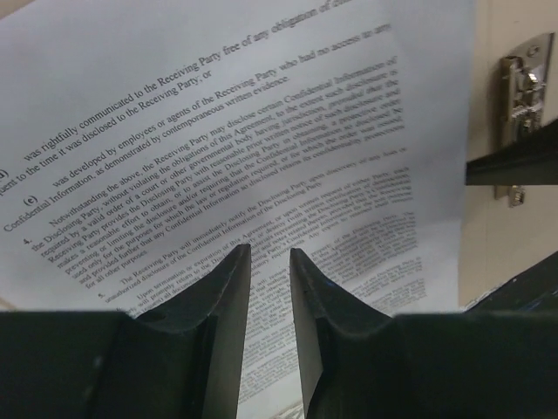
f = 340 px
* **the spot at pixel column 521, row 42 z distance from camera:** 17 cm.
* **the spot at pixel column 180, row 151 z distance from camera:** 14 cm.
* **the spot at pixel column 135, row 295 z distance from camera:** 17 cm.
* **the spot at pixel column 261, row 161 z distance from camera:** 15 cm.
